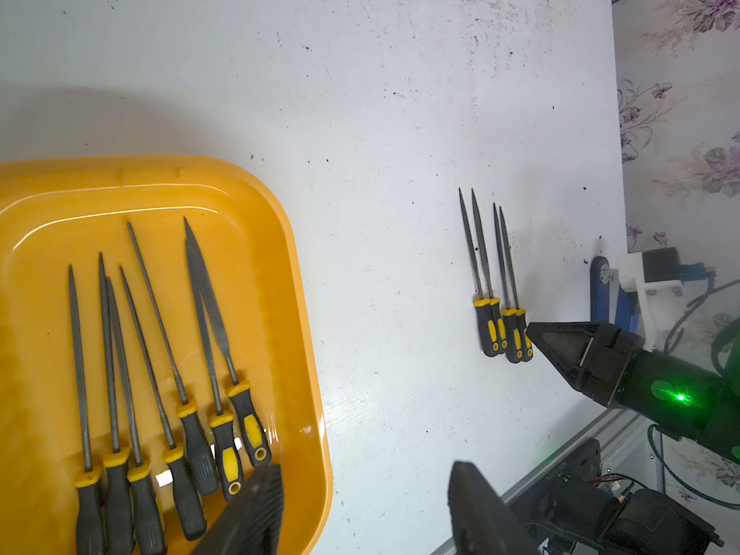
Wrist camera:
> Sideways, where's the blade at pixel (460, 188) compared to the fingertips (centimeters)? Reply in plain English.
To be in line with the blade at pixel (460, 188), the fingertips should slide 9.8 cm to the right.
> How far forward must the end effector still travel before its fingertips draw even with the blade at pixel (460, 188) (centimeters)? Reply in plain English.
Looking down the gripper's axis, the fingertips are behind the blade at pixel (460, 188) by 31.4 cm.
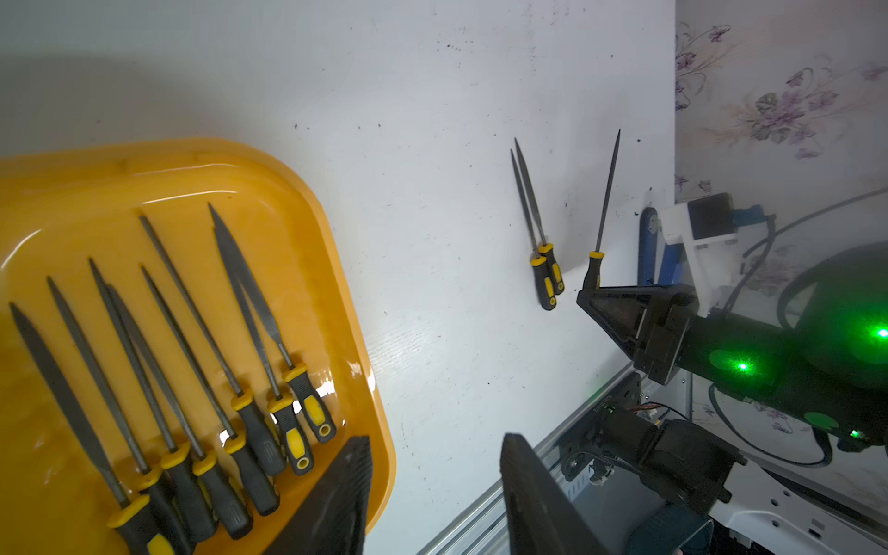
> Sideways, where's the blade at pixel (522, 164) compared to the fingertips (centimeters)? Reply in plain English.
To be in line with the blade at pixel (522, 164), the fingertips should slide 9.0 cm to the right.
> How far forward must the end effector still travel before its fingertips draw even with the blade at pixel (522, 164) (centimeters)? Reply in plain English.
Looking down the gripper's axis, the fingertips are behind the blade at pixel (522, 164) by 28.3 cm.
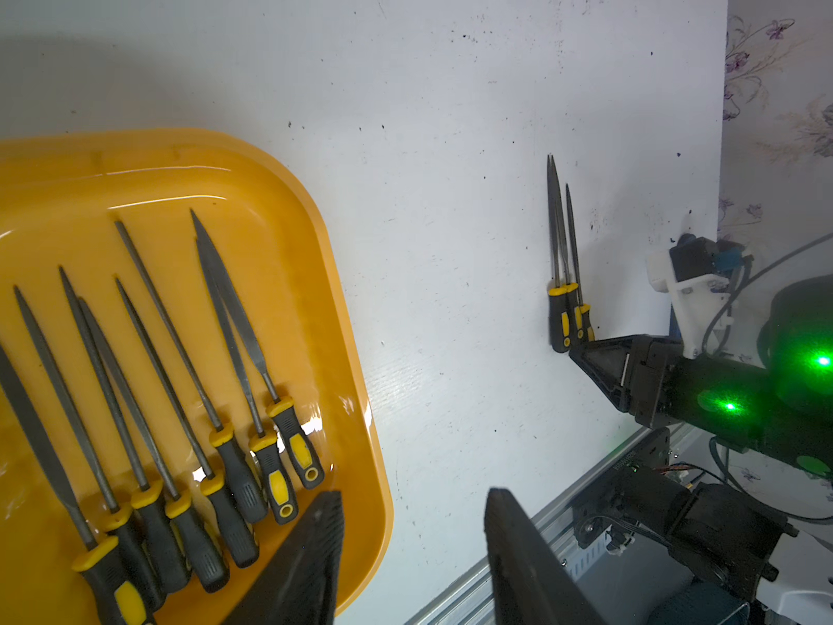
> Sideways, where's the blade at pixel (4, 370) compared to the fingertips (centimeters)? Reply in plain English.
To be in line with the blade at pixel (4, 370), the fingertips should slide 19.3 cm to the left.
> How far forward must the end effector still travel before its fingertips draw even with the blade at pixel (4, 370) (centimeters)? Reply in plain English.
Looking down the gripper's axis, the fingertips are behind the blade at pixel (4, 370) by 7.2 cm.
